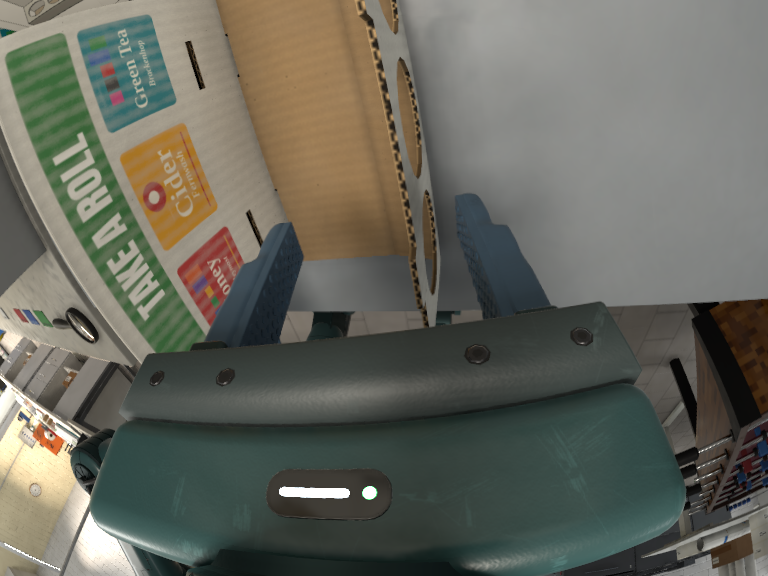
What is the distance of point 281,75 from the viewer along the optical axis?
185mm

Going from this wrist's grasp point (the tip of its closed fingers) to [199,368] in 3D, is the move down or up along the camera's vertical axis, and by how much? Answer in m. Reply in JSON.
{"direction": "down", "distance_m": 0.045}

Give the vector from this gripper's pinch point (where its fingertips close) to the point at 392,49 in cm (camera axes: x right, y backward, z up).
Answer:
(0.7, 3.6, 6.7)

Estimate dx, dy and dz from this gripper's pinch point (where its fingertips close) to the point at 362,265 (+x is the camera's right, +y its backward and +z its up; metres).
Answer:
(-0.013, -0.126, -0.009)

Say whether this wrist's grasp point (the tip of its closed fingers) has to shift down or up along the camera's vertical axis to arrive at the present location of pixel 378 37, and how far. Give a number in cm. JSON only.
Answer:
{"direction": "up", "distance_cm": 5.6}

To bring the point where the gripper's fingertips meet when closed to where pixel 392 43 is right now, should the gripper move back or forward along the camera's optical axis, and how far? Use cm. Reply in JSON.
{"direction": "back", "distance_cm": 3.5}

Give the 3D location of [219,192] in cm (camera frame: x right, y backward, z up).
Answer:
(-10.1, -19.1, 5.9)

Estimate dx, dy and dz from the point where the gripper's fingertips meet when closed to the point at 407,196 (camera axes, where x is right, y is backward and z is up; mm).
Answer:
(13, 21, 8)

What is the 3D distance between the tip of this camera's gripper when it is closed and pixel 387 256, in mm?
117

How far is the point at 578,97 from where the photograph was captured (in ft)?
0.538

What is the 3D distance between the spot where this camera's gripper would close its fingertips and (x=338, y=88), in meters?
0.104

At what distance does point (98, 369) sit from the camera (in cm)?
240.1

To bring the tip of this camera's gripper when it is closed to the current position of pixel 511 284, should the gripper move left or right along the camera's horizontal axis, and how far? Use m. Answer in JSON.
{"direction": "right", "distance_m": 0.039}

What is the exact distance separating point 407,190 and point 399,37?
0.259 ft

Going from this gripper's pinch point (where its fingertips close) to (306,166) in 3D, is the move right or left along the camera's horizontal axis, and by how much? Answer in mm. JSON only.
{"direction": "left", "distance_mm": 49}

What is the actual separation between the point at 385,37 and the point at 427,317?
0.125 meters

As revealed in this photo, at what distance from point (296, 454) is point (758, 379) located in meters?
0.840

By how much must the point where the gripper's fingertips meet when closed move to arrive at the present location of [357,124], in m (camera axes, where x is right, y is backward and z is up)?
(-0.013, -0.050, 0.075)

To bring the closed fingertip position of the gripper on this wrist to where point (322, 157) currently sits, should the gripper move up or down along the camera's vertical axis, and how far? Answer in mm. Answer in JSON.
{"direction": "up", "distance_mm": 60}

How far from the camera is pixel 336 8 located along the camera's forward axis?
6.04 inches
